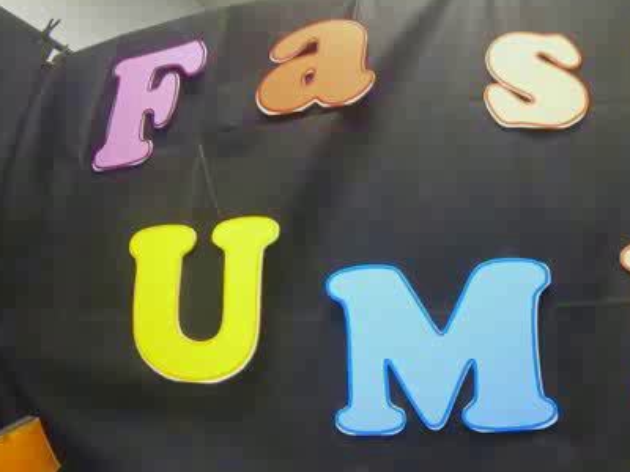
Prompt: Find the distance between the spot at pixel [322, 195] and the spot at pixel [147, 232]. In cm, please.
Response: 36.6

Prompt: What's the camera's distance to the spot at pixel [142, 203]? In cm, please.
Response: 98.4

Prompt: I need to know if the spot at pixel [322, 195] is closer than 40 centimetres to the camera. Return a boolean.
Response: false

